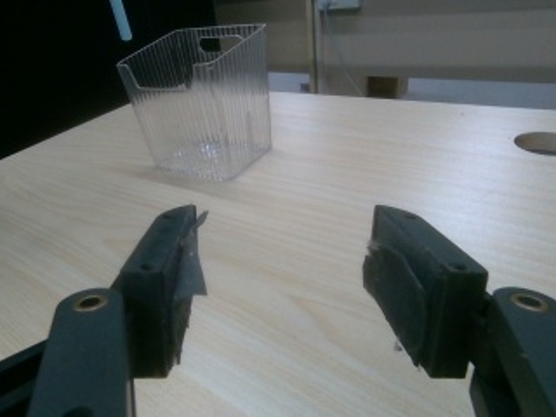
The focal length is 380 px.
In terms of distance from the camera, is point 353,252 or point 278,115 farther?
point 278,115

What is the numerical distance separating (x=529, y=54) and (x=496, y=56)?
9.7cm

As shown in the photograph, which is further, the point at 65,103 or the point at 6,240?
the point at 65,103

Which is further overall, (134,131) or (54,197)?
(134,131)

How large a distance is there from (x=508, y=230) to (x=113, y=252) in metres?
0.269

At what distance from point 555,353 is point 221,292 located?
189 mm

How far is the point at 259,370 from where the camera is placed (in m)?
0.182

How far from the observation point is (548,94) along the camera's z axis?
5.948 feet

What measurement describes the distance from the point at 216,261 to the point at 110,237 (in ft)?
0.323

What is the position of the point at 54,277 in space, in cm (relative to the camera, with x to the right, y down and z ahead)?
(-15.7, 4.8, 25.4)

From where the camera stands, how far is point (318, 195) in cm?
30.8

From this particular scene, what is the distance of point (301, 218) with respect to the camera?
28.4 centimetres

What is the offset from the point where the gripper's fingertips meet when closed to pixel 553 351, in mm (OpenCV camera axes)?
(40, 14, -55)

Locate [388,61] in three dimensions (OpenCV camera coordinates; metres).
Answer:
(0.463, -0.620, 1.626)

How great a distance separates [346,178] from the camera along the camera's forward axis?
1.071 feet

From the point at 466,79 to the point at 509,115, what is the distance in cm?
128.1

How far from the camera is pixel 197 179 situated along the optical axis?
1.155 feet

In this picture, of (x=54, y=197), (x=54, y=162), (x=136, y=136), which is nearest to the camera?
(x=54, y=197)

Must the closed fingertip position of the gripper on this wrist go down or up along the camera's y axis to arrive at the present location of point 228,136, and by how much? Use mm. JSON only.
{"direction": "up", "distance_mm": 68}

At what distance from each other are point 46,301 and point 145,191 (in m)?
0.135

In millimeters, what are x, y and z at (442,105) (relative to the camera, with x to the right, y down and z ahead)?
(186, -118, 443)

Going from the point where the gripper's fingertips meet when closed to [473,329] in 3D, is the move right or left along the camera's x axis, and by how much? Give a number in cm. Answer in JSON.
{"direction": "right", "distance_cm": 3.6}

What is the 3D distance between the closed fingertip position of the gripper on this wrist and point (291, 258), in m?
0.138

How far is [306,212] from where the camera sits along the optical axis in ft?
0.950

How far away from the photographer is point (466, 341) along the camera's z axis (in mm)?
76

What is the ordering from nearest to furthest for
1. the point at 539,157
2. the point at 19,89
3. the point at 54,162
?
the point at 539,157
the point at 54,162
the point at 19,89

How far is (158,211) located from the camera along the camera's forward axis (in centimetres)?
31.2
